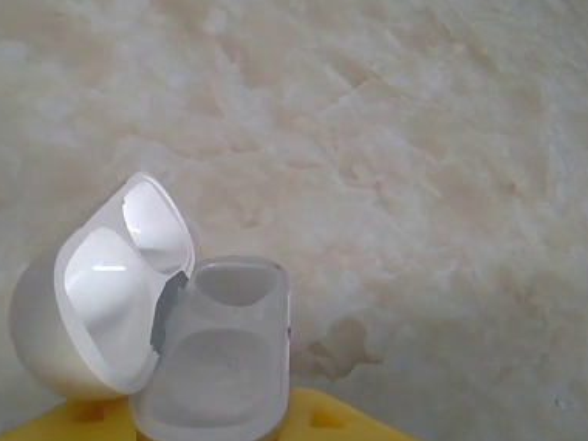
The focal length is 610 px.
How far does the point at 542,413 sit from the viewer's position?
37.6 cm

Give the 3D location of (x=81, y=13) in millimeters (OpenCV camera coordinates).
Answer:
(-113, -111, 310)

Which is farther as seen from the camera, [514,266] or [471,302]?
[514,266]

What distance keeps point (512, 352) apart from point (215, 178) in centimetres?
20.9

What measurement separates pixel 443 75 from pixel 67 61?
0.300m

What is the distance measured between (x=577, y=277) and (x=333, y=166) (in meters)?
0.211

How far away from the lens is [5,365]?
0.217 metres

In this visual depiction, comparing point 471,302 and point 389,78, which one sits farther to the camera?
point 389,78

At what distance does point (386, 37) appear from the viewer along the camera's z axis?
464mm

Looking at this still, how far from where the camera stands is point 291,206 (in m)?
0.335

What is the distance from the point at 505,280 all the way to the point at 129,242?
357mm

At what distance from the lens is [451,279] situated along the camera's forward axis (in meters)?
0.383

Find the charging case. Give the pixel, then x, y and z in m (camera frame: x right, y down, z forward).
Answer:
[212,359], at (-0.012, 0.020, 0.086)

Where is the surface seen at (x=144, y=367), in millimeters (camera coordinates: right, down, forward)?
(-20, 20, 80)

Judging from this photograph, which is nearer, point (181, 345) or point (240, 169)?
point (181, 345)

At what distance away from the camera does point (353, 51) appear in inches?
17.05

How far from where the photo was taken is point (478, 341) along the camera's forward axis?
373 mm

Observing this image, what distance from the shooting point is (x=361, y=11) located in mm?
463
